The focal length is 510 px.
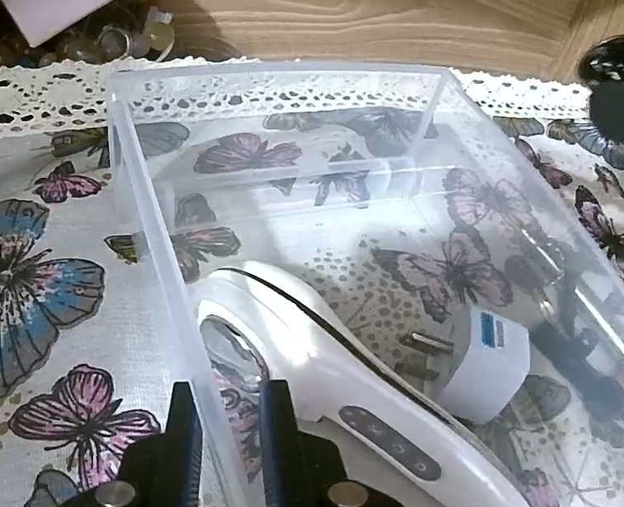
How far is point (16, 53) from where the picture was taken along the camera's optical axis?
21.4 cm

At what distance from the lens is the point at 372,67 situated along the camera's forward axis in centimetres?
21.6

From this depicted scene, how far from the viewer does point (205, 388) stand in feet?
0.35

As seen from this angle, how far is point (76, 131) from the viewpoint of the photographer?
0.23m

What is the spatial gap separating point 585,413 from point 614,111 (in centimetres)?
14.4

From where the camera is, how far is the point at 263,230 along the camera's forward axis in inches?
9.34

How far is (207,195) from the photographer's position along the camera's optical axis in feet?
0.80

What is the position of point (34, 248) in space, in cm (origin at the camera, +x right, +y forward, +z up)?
(-11.9, 19.5, 0.3)

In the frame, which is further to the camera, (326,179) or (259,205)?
(326,179)

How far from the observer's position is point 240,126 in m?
0.21

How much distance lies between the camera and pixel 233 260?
8.65 inches

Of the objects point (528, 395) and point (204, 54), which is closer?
point (528, 395)

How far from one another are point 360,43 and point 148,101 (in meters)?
0.26

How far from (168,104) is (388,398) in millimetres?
134

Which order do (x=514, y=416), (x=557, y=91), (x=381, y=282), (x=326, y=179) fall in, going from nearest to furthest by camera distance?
(x=514, y=416)
(x=381, y=282)
(x=326, y=179)
(x=557, y=91)

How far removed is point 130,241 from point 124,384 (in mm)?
71

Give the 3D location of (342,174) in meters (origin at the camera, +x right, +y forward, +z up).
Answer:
(0.017, 0.274, 0.043)

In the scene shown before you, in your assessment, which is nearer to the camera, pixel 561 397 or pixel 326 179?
pixel 561 397

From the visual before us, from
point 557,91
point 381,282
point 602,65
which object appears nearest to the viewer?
point 602,65

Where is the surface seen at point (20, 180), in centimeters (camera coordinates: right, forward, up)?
(-14.0, 21.4, 3.7)

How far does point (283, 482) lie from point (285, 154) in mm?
187

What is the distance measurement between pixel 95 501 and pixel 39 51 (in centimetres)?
23.8

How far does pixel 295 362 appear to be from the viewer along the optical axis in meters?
0.15
